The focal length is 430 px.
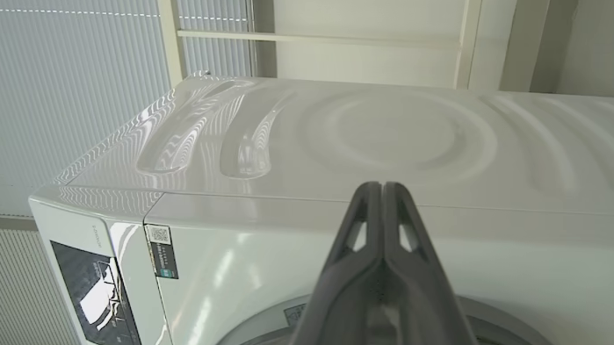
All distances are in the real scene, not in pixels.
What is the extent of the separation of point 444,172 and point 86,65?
3.811 feet

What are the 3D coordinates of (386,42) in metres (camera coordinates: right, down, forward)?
(0.203, -0.328, 1.052)

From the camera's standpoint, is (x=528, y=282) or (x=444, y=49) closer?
(x=528, y=282)

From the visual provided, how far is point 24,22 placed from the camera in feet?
4.09

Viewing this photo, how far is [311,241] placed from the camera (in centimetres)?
39.9

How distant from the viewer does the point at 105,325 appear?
53.8 centimetres

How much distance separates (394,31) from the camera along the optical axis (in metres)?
1.05

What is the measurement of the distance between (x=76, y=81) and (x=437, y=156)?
3.853ft

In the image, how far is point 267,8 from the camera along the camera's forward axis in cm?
108.9

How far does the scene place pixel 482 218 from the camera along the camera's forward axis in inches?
15.15

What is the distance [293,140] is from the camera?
52.5cm

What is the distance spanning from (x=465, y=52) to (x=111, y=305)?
88.3 cm

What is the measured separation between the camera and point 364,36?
1076 mm

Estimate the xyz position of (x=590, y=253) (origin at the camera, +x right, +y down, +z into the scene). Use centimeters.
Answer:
(24.5, 7.1, 35.2)

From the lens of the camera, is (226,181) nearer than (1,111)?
Yes

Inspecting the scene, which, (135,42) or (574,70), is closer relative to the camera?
(574,70)

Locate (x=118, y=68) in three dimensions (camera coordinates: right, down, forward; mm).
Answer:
(-520, -295, 1265)

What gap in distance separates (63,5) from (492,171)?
1.22 metres

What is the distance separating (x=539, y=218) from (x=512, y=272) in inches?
2.18

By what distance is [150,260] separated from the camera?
45.3cm

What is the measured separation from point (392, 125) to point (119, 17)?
0.95 m

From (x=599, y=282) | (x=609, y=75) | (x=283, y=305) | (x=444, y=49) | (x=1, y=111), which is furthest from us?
(x=1, y=111)

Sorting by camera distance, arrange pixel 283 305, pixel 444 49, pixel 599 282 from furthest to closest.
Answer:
pixel 444 49 > pixel 283 305 > pixel 599 282
